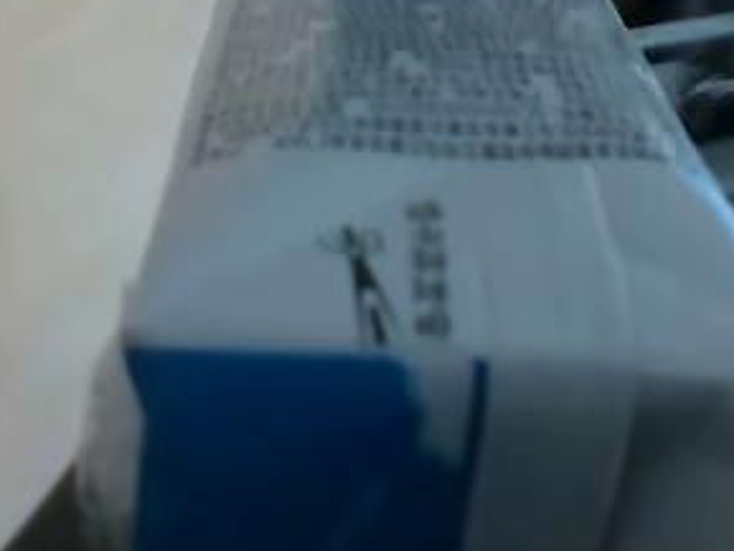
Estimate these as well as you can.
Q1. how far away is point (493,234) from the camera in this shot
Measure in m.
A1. 0.085 meters

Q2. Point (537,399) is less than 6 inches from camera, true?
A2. yes

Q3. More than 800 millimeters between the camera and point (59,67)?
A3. no

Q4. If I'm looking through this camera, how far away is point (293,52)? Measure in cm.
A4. 11.3 centimeters

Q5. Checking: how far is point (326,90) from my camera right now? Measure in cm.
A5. 10.5 centimeters

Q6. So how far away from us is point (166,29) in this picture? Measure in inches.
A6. 20.9 inches

